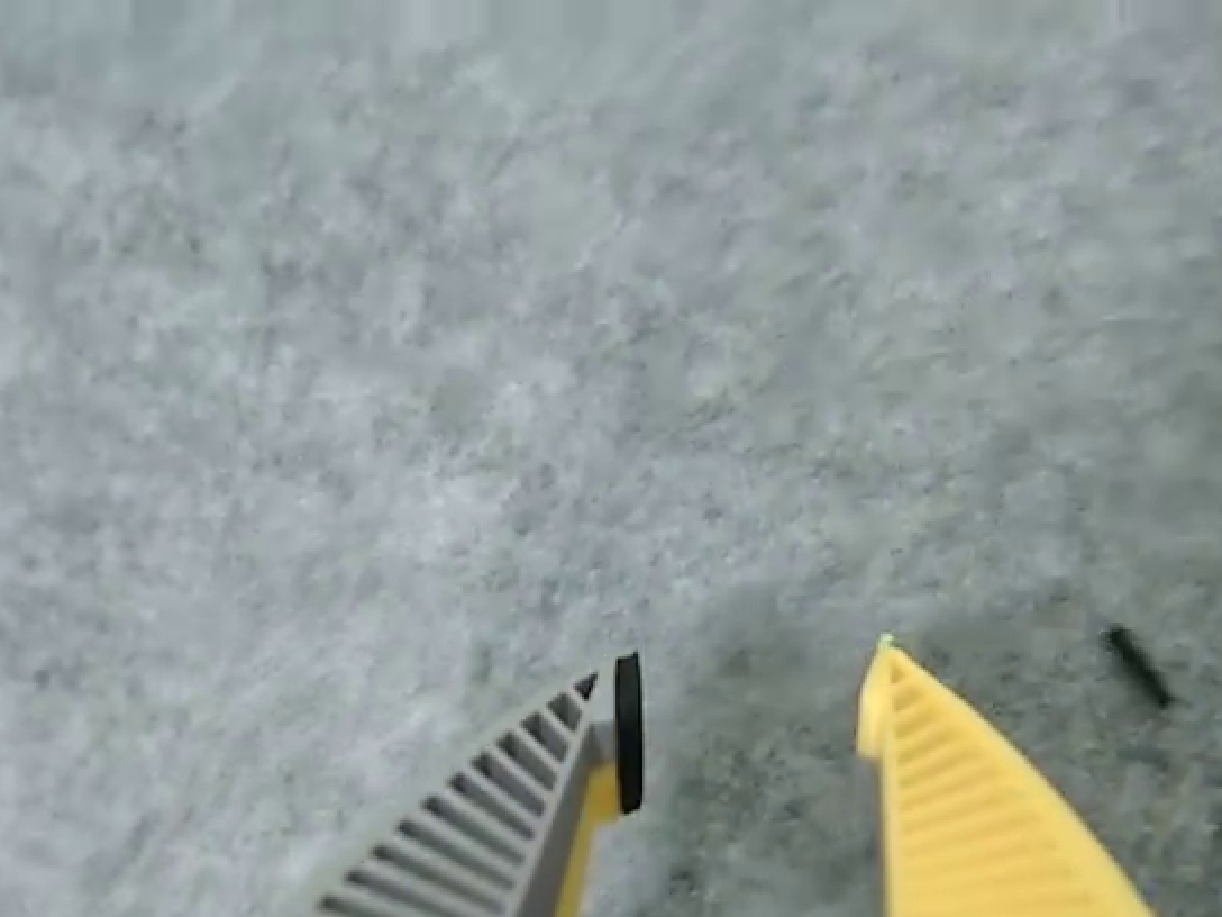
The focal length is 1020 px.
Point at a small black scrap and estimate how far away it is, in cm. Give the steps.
Location: (1122, 641)
Edge pixels: (1111, 627), (1169, 707)
Size in pixels = √((1169 − 1111)² + (707 − 627)²) = 99 px
Actual size ≈ 1.3 cm
Distance = focal length × actual size ÷ size in pixels = 1020 × 1.3 ÷ 99 = 13.4 cm
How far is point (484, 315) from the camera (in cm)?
14.4
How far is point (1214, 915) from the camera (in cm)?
14.0
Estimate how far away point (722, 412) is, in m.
0.143
